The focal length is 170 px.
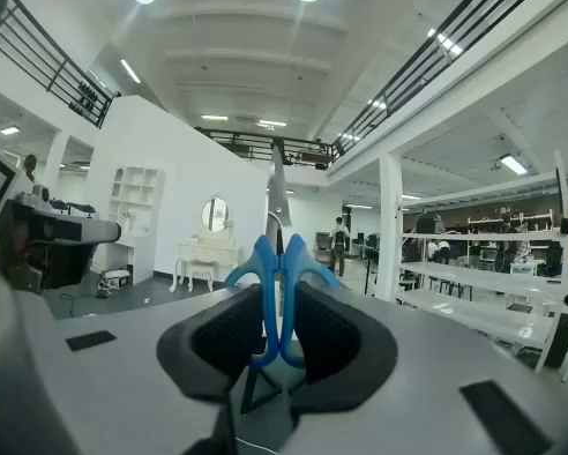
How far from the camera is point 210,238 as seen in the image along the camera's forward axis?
2.781 meters

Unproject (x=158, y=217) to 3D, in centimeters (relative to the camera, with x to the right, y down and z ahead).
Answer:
(-221.8, -10.4, 270.2)

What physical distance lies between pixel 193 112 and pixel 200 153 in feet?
19.787

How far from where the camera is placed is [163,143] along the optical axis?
2.627m

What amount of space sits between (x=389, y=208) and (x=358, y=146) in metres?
1.416

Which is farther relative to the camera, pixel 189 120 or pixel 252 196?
pixel 189 120

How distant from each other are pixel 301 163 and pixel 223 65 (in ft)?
14.141

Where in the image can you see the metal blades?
(278, 187)

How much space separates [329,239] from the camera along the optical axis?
5.862m

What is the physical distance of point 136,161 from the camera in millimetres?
2558

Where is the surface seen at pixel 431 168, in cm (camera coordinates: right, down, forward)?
(319.8, -115.0, 295.2)

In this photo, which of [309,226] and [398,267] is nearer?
[398,267]

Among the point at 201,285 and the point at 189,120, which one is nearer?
the point at 201,285

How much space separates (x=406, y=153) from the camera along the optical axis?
8.675 feet

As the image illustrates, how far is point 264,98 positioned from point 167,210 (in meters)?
5.722

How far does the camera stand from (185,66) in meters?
3.868

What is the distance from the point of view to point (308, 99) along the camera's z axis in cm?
557.1

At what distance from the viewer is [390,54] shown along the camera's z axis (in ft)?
10.001
